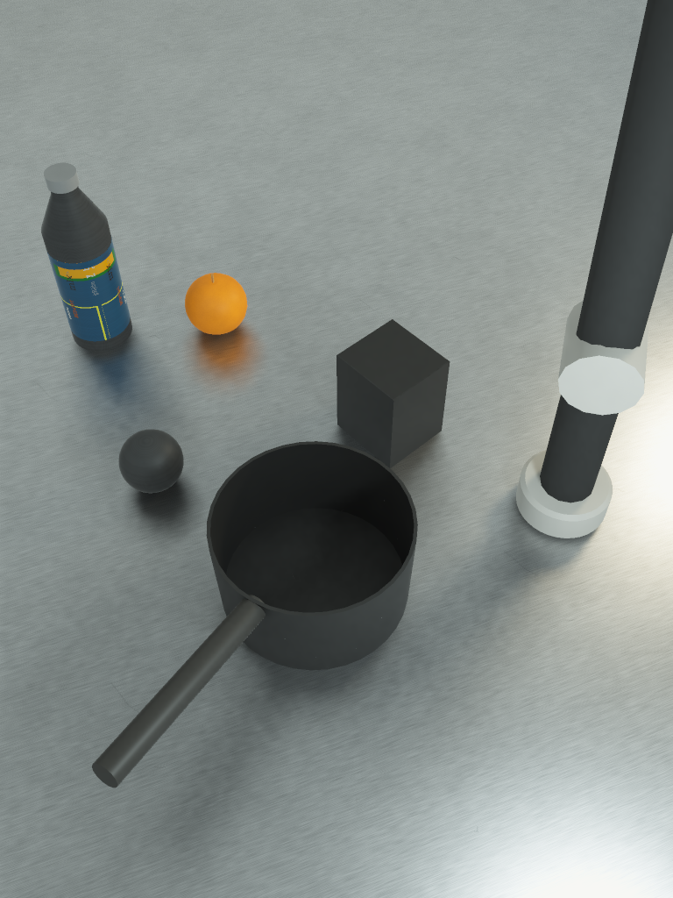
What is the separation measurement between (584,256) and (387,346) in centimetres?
36.0

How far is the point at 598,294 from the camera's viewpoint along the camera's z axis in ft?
2.24

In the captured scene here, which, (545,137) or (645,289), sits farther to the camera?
(545,137)

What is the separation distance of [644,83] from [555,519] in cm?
40.4

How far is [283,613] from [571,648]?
0.26 m

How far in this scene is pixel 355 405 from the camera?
914 millimetres

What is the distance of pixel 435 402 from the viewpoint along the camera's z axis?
2.991 ft

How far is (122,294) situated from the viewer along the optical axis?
1.01 metres

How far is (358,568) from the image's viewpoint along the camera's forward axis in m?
0.86

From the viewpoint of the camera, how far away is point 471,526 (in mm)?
888

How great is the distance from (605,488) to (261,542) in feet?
1.03

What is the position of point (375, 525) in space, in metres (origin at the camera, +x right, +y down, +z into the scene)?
(0.036, 0.070, 0.882)

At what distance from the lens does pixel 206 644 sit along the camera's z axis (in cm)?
70.1

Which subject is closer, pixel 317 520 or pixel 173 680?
pixel 173 680

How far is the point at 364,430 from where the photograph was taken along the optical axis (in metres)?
0.93

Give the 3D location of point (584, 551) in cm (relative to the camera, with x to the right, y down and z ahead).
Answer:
(22.3, 9.2, 87.0)

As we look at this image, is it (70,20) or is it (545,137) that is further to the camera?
(70,20)
